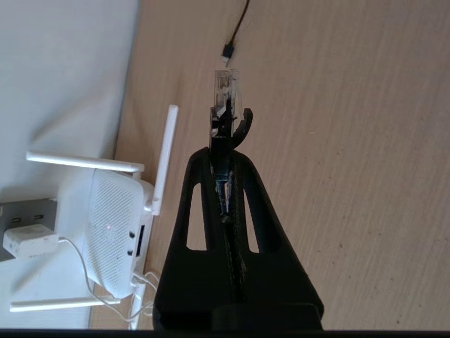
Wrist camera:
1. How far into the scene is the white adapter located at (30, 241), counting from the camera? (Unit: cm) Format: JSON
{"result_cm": 41.8}
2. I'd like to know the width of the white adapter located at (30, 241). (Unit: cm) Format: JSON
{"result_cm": 4.5}
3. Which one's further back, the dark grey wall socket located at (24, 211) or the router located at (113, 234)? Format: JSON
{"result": "router"}
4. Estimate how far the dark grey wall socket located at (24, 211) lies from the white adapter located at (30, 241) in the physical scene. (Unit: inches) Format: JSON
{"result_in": 1.8}
